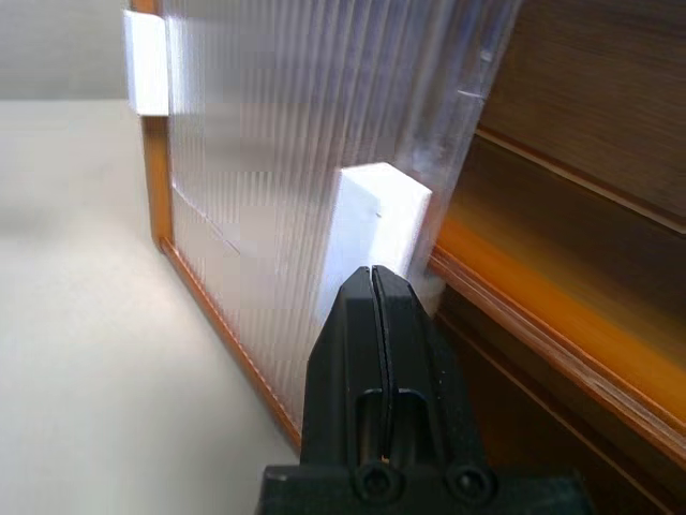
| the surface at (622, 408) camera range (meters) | 0.114 |
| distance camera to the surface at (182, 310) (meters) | 0.326 |
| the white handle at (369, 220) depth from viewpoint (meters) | 0.103 |
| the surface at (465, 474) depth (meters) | 0.061 |
